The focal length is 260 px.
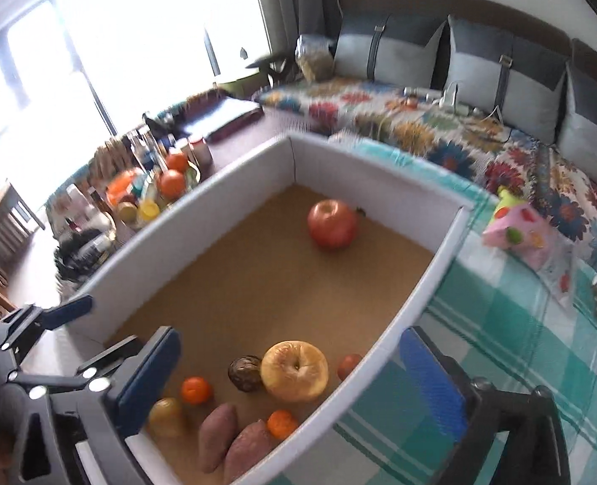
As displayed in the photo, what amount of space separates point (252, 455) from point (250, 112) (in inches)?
39.35

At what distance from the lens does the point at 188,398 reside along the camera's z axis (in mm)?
231

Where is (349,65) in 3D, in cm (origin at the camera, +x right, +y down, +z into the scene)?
(26.6, -89.3, 107.6)

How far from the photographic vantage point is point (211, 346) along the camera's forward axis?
0.289 meters

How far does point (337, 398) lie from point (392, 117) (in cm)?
88.2

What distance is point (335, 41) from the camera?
1.088 metres

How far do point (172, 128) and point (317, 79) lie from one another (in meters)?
0.733

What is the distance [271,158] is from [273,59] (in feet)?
3.598

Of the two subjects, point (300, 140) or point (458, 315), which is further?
point (300, 140)

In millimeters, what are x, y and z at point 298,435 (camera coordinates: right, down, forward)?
(2, 132, 143)

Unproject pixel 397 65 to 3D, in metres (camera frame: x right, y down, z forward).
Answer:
(0.459, -0.814, 0.930)

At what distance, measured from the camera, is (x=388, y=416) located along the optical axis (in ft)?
0.713

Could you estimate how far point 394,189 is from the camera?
32.1cm

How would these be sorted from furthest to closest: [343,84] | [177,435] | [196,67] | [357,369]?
1. [196,67]
2. [343,84]
3. [177,435]
4. [357,369]

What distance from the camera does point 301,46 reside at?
1050 millimetres

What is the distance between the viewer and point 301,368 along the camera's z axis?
0.218 m

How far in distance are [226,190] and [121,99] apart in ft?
8.970

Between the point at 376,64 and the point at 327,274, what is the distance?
45.28 inches

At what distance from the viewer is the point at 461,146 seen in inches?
25.15

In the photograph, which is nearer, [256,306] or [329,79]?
[256,306]

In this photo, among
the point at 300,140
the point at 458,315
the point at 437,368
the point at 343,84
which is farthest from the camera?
the point at 343,84

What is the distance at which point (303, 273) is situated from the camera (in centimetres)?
34.3

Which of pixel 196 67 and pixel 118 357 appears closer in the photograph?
pixel 118 357
